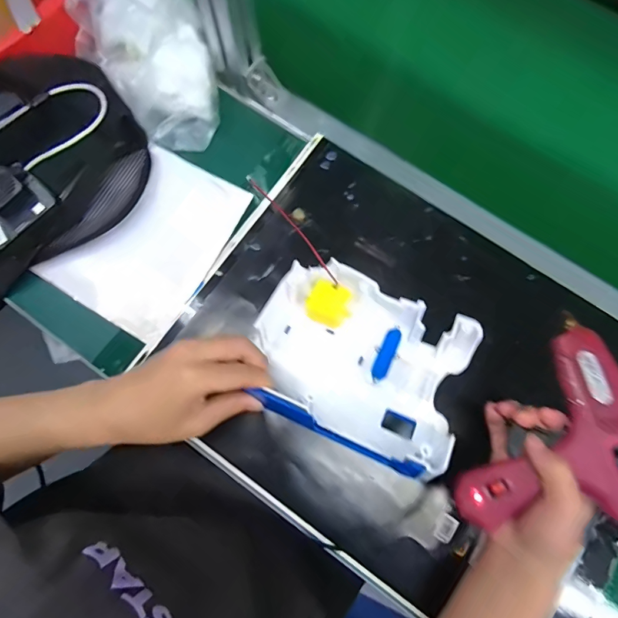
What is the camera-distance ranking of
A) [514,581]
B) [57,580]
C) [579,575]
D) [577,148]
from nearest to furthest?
[57,580] < [514,581] < [579,575] < [577,148]

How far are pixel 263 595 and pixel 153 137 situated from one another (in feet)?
1.58

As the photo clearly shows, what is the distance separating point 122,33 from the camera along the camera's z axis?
1.486 feet

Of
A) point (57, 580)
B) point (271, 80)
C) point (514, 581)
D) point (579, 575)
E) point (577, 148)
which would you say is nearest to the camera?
point (57, 580)

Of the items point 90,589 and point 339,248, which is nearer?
point 90,589

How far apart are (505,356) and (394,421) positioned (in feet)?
0.57

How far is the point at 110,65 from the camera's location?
485 mm

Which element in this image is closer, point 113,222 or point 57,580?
point 57,580

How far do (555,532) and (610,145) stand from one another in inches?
38.62

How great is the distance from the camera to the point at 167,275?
0.45m

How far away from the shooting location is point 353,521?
407 millimetres

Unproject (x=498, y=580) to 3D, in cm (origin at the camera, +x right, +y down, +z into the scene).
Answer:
(15.1, 21.5, 33.0)

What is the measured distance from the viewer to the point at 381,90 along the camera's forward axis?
1.659 ft

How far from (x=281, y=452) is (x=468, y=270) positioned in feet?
0.92

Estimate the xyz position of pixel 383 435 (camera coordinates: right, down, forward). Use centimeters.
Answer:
(6.4, 10.8, 35.4)

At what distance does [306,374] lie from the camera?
0.38 metres

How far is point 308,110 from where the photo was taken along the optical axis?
0.51 metres

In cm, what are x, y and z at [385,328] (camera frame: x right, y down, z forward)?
(7.2, 1.7, 38.4)

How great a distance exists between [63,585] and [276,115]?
0.49 metres

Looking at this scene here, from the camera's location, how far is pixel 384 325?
384 millimetres

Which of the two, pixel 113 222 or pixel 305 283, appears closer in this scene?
pixel 305 283

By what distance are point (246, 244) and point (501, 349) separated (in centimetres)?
30.7

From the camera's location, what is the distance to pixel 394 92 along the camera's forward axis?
0.51 meters
